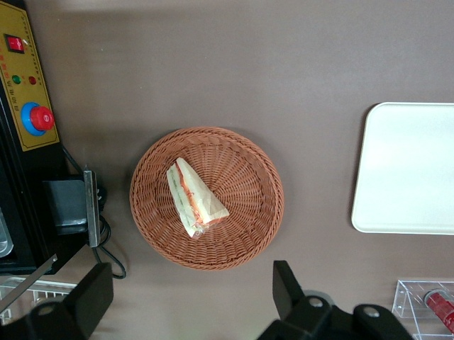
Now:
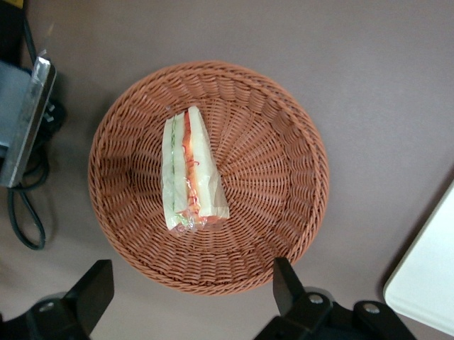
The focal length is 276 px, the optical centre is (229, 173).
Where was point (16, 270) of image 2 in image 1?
[116, 295]
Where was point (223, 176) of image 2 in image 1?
[214, 190]
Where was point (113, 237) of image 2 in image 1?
[165, 253]
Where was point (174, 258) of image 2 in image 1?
[207, 252]
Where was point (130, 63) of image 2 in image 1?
[131, 144]
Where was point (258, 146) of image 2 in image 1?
[228, 164]
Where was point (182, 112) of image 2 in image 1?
[174, 163]
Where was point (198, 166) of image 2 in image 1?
[194, 195]
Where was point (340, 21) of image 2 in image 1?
[245, 68]
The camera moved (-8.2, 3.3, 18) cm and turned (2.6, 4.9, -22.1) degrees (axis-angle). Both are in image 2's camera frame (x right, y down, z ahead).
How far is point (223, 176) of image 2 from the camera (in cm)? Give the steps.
In image 1: (214, 190)
Lens distortion: small
With the camera's turn undone = (214, 190) rotated by (-2.6, -4.9, 22.1) degrees = (183, 191)
Parallax in x = 183 - 223 = -40 px
Pixels from centre = 183 - 229 = -46 px
Depth = (focal length * move right - pixels from centre * move ahead) / parallax = (276 * (-8.2) - (-46) * 18) / (-40) = (-2263.2 - (-828)) / (-40) = -1435.2 / (-40) = 35.9 cm
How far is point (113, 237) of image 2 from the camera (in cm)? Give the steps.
In image 1: (165, 253)
Lens distortion: small
With the camera's turn undone = (165, 253) rotated by (-2.6, -4.9, 22.1) degrees = (110, 233)
Parallax in y = 233 - 237 = -4 px, too small to triangulate
Depth: about 35.5 cm
